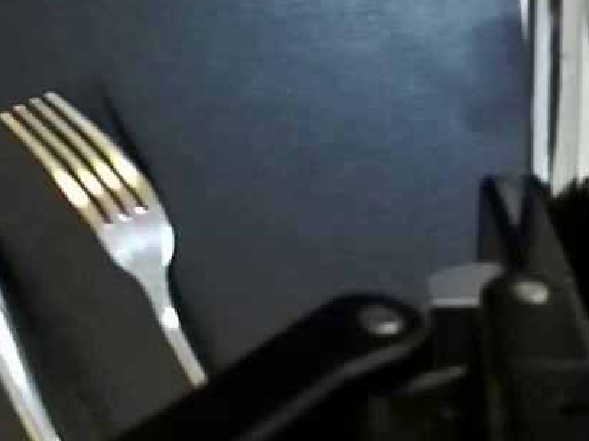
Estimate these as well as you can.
Q1. Distance from camera: which is greater, the fork @ (129, 226) or point (162, 437)?
A: the fork @ (129, 226) B: point (162, 437)
A1. A

Q2. Estimate depth: the spoon @ (7, 343).
A: 77 centimeters B: 36 centimeters C: 354 centimeters D: 166 centimeters
A2. B

Q3. Is it the case that point (430, 61) lies farther from the camera than point (12, 372)?
A: No B: Yes
A3. A

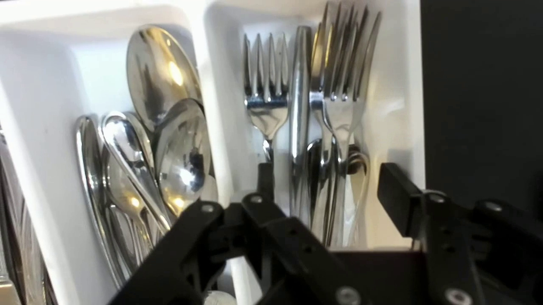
Q4. Distance from camera: which is greater, point (14, 140) or point (121, 89)?
A: point (14, 140) B: point (121, 89)
A4. B

Q5. Estimate depth: the large spoon @ (159, 76).
A: 17 centimeters B: 33 centimeters C: 9 centimeters D: 63 centimeters
A5. A

Q6. Is it the case that point (293, 214) lies farther from the camera than point (184, 14)?
A: Yes B: No
A6. A

